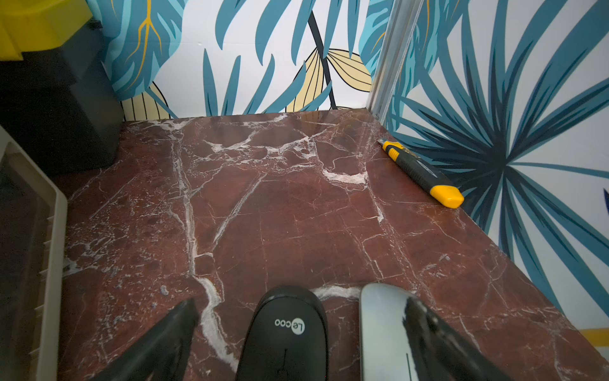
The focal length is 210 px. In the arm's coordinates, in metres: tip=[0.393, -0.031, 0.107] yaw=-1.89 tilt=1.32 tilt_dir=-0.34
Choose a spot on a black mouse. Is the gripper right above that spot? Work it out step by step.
Black mouse: pixel (284, 352)
Where the gripper would land: (294, 353)
Error right in the image ≈ -0.006 m
Error up in the image ≈ 0.000 m
Image right, in the arm's axes = (cos(yaw), sin(yaw)) = (cos(-1.89), sin(-1.89)) = (-0.314, -0.949)
Image up, in the arm's axes = (-sin(yaw), cos(yaw)) = (0.949, -0.314)
Move = error right · image right + error up · image up = -0.006 · (-0.314, -0.949) + 0.000 · (0.949, -0.314) = (0.002, 0.006) m
New position = tip + move = (0.393, -0.031) + (0.002, 0.006) = (0.395, -0.025) m
Length of the move = √(0.002² + 0.006²) = 0.006 m
Lined up (within 0.02 m)? 0.006 < 0.02, so yes
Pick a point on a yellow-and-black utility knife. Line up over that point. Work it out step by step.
Yellow-and-black utility knife: pixel (426, 175)
Where the gripper would land: (294, 353)
Error right in the image ≈ 0.174 m
Error up in the image ≈ 0.190 m
Image right, in the arm's axes = (cos(yaw), sin(yaw)) = (cos(-1.89), sin(-1.89)) = (-0.314, -0.949)
Image up, in the arm's axes = (-sin(yaw), cos(yaw)) = (0.949, -0.314)
Move = error right · image right + error up · image up = 0.174 · (-0.314, -0.949) + 0.190 · (0.949, -0.314) = (0.126, -0.225) m
New position = tip + move = (0.393, -0.031) + (0.126, -0.225) = (0.519, -0.256) m
Length of the move = √(0.126² + (-0.225)²) = 0.258 m
Lined up already (within 0.02 m)? 0.258 ≥ 0.02, so no
